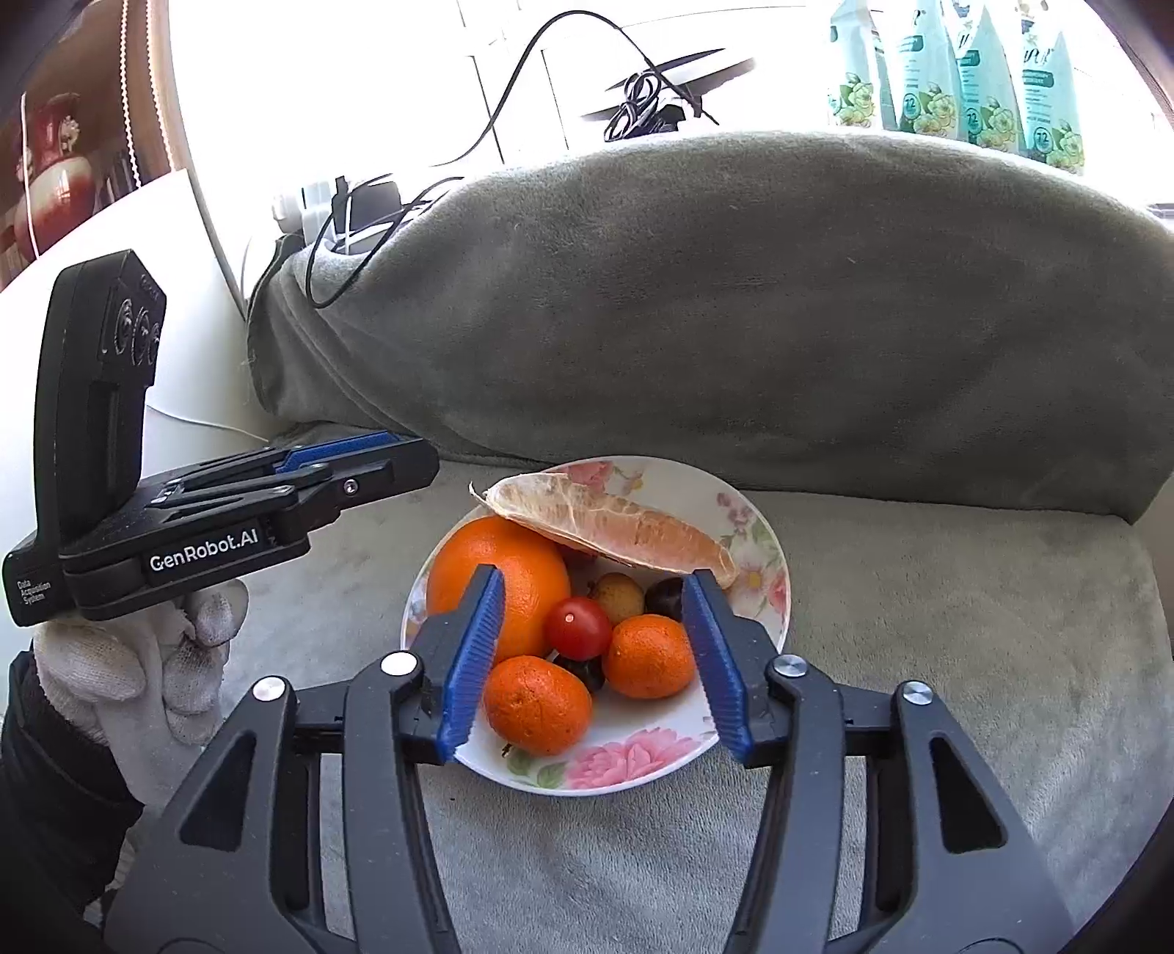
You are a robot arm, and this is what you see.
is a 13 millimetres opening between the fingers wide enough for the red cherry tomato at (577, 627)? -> no
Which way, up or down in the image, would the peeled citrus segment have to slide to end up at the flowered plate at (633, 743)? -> down
